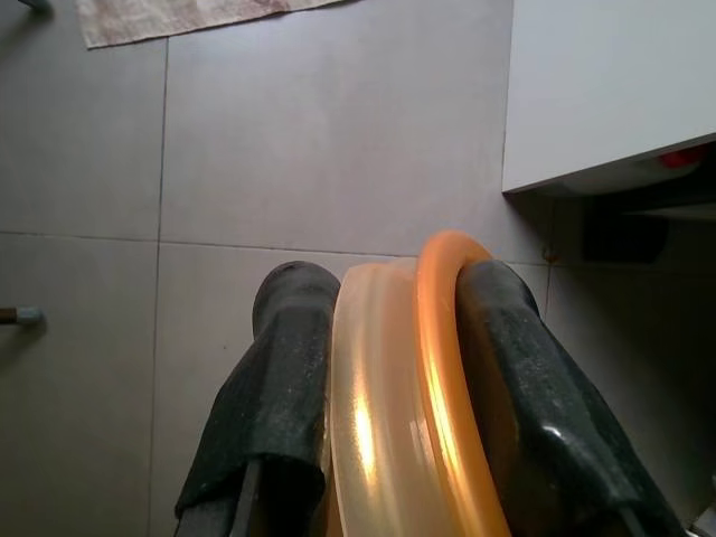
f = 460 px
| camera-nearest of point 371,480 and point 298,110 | point 371,480 |
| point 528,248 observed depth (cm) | 70.1 |
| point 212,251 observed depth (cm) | 64.5 |
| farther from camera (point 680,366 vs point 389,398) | point 680,366 |
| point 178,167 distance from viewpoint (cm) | 63.5 |
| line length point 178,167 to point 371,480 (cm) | 65.7 |
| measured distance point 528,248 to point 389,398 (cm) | 68.6 |
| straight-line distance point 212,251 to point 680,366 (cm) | 83.4 |
